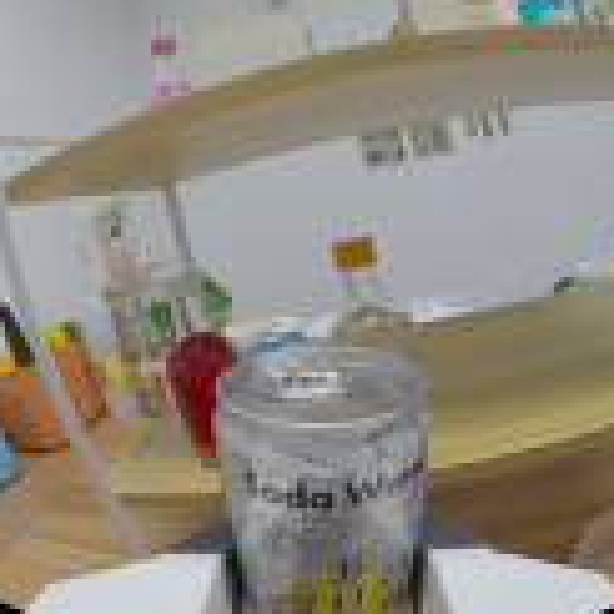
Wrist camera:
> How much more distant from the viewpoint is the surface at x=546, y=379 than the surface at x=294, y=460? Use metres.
0.134 metres.
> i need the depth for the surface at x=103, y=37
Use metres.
1.486 metres.
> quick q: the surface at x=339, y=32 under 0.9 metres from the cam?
No.
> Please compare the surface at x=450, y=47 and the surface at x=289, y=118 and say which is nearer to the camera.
The surface at x=450, y=47.
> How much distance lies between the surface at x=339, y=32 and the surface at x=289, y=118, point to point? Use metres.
1.939 metres.
